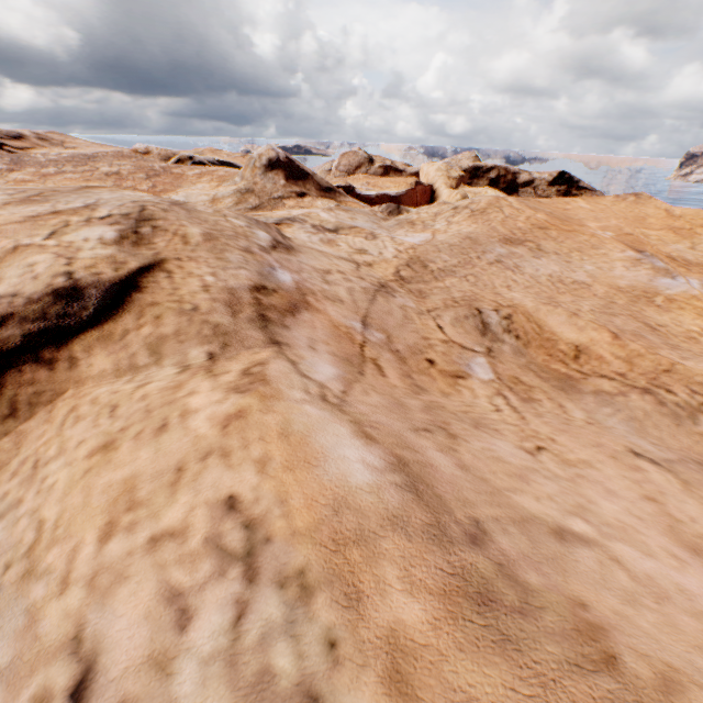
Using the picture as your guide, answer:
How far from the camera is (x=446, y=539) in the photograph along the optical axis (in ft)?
6.07

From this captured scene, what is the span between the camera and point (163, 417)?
9.20 feet

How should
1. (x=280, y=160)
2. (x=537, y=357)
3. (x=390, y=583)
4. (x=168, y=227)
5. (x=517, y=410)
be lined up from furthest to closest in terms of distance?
(x=280, y=160), (x=537, y=357), (x=168, y=227), (x=517, y=410), (x=390, y=583)

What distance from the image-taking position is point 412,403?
3908mm

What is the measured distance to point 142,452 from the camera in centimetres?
258

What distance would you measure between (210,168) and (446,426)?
86.9ft

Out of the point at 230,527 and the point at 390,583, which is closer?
the point at 390,583

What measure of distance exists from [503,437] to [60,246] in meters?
6.12

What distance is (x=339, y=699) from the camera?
4.35 feet

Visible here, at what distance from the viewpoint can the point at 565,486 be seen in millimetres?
2838

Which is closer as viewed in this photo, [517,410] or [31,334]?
[31,334]

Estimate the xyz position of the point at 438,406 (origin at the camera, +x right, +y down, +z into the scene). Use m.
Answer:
(1.02, 0.65, 4.11)

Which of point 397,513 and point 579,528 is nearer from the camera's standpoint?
point 397,513

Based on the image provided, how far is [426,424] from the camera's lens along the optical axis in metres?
3.33

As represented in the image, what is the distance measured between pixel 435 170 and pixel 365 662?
4974 cm

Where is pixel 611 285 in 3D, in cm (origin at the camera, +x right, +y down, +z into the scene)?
(623, -159, 843)

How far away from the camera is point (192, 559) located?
1875mm

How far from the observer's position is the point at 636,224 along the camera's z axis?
1092 centimetres

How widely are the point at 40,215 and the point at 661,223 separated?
15.6 meters

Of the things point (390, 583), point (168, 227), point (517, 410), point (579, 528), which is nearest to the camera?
point (390, 583)

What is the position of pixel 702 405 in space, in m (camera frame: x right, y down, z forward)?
(5.07, 0.78, 5.07)

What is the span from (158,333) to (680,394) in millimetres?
7234

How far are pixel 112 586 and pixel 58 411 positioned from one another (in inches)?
89.4
